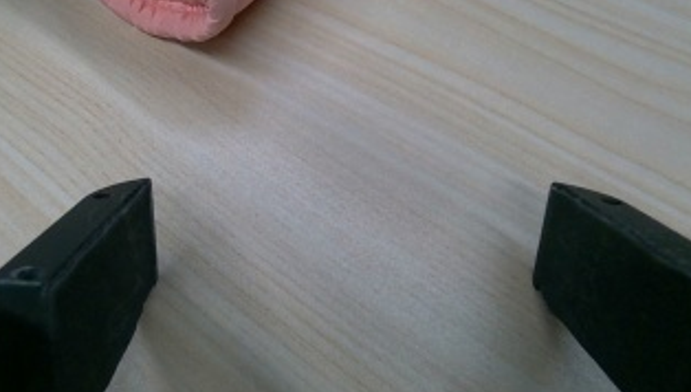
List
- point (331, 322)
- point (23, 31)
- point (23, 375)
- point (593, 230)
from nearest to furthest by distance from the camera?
point (23, 375)
point (593, 230)
point (331, 322)
point (23, 31)

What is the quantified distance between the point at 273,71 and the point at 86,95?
0.050 metres

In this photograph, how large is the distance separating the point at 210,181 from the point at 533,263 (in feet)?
0.247

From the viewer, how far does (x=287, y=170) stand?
0.376 feet

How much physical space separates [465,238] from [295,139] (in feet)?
0.151

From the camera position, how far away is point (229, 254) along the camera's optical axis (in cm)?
10.5

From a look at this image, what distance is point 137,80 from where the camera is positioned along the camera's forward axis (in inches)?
4.80

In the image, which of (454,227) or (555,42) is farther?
(555,42)

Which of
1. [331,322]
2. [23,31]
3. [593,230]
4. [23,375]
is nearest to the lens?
[23,375]

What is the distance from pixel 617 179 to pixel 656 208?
1.0 cm

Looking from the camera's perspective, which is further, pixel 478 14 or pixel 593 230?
pixel 478 14

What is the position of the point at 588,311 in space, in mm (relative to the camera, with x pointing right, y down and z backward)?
(39, 18, -82)

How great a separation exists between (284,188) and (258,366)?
40 mm

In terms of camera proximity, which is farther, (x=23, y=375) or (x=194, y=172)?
(x=194, y=172)

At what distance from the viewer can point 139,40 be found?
128 millimetres

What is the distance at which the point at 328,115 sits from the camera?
0.122 metres

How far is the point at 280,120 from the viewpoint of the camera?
0.395ft

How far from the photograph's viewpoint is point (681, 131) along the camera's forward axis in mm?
128

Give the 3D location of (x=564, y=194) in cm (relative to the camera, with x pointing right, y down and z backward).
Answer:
(3.7, 0.0, -8.6)

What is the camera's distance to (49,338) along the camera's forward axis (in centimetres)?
5.2

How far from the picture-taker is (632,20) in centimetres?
14.4

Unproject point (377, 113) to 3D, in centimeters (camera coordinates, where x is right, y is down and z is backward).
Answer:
(0.8, -2.1, -12.4)
